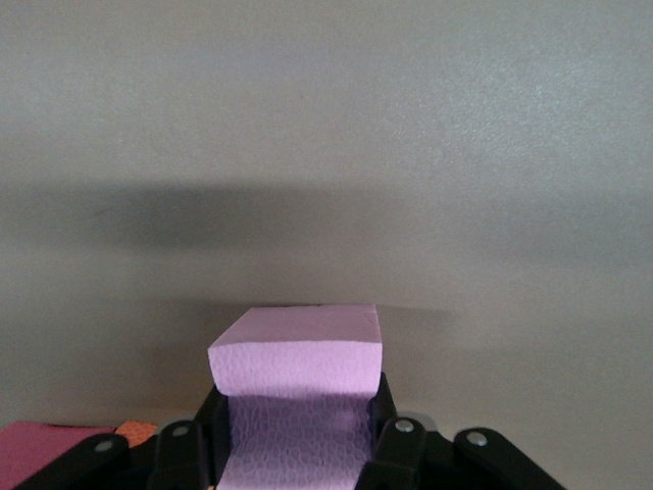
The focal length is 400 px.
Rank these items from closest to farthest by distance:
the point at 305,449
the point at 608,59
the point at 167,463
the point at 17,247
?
1. the point at 167,463
2. the point at 305,449
3. the point at 608,59
4. the point at 17,247

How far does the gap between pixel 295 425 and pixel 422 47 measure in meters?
0.158

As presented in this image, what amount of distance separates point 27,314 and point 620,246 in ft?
0.959

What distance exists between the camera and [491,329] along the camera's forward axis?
0.620ft

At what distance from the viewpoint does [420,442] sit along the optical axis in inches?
4.24

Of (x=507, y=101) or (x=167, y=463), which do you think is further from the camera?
(x=507, y=101)

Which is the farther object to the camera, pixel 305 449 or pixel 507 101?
pixel 507 101

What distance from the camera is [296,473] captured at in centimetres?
13.3

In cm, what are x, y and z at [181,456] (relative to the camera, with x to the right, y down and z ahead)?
(-3.8, 5.4, 10.0)

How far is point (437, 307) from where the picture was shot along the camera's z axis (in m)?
0.189

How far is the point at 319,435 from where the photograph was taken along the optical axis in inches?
5.28

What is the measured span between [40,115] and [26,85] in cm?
1.5

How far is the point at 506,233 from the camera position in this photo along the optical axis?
0.180 m

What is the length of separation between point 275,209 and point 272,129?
3.6cm

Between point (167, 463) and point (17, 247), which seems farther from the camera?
point (17, 247)

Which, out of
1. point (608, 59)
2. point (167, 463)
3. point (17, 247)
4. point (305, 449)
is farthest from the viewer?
point (17, 247)

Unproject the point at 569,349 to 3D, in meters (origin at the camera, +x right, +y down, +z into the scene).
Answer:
(0.116, 0.050, 0.188)

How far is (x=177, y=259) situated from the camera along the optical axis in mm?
189

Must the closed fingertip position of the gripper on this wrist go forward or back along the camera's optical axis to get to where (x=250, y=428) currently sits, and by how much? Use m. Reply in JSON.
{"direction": "back", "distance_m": 0.028}

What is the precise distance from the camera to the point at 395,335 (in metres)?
0.192

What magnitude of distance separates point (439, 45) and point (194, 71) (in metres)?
0.108

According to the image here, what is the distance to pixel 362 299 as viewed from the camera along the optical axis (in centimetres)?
18.9

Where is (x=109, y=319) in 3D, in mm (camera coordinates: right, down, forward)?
(-110, 36, 197)

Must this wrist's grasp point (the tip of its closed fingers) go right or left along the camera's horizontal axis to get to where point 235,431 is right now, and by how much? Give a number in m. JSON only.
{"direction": "left", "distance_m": 0.022}

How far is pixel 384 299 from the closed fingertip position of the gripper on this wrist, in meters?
0.057

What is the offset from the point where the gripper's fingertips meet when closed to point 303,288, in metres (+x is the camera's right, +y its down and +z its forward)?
(-0.001, -0.040, 0.024)

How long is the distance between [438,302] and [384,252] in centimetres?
3.6
